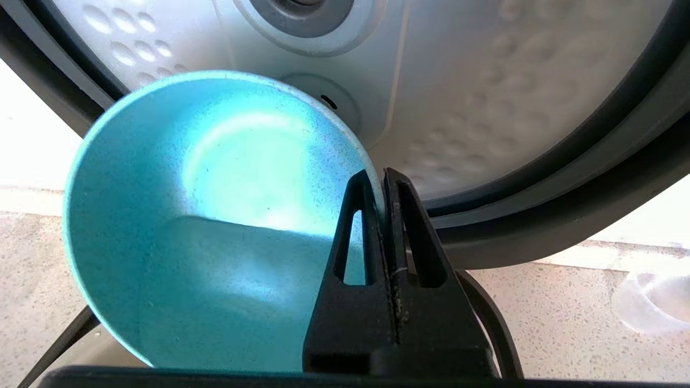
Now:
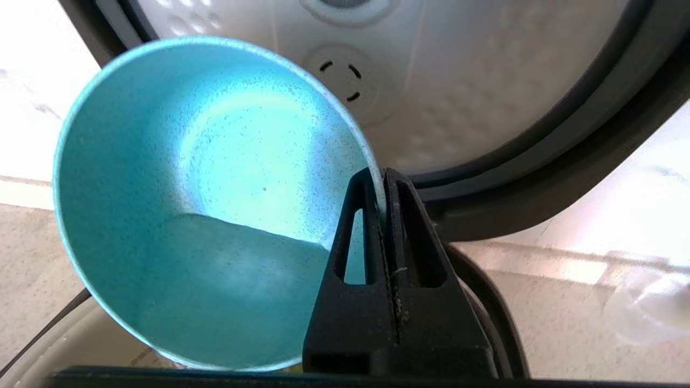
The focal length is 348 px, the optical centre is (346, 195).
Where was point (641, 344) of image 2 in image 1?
[649, 331]
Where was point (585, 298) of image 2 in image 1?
[593, 284]
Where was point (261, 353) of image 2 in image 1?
out of view
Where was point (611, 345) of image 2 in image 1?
[618, 333]
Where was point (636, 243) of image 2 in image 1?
[650, 234]
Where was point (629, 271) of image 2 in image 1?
[641, 256]
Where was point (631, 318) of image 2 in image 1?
[640, 304]
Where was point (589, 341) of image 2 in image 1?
[595, 331]
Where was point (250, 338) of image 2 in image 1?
out of view
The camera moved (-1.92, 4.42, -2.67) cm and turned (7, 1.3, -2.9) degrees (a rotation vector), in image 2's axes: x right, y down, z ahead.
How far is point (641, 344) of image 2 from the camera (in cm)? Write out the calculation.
In image 1: (649, 331)
Lens distortion: small
With the camera's turn undone = (649, 331) rotated by (-7, -1.3, 2.9) degrees = (644, 395)
Shift in y = 395 − 344 = 51 px
Pixels from centre = 395 − 195 = 200 px
Depth = (focal length × move down − pixels from centre × move ahead) / shift = (348 × 4.42 − 200 × (-2.67)) / 51 = (1538.16 − (-534)) / 51 = 2072.16 / 51 = 40.6 cm
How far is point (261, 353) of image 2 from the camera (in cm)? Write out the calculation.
In image 1: out of view, so can't triangulate
Depth by eye ≈ 15.7 cm
